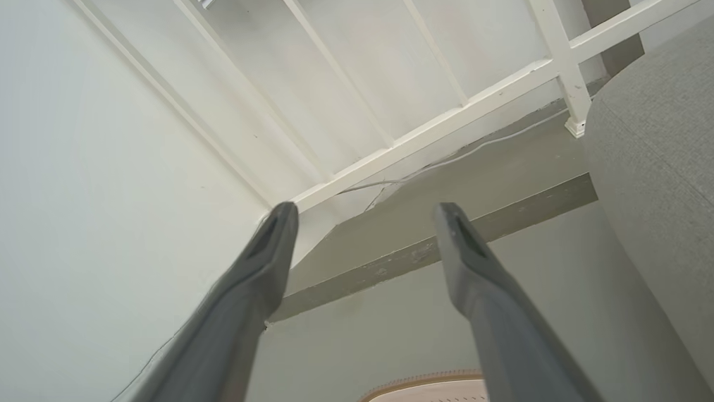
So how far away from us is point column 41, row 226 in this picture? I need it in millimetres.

The depth is 764 millimetres.

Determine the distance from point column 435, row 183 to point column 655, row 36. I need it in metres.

That's roughly 0.608 metres.

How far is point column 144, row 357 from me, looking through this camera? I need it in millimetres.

Somewhere near 915 millimetres.

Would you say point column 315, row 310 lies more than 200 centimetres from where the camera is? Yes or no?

no

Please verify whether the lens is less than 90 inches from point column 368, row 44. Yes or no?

yes

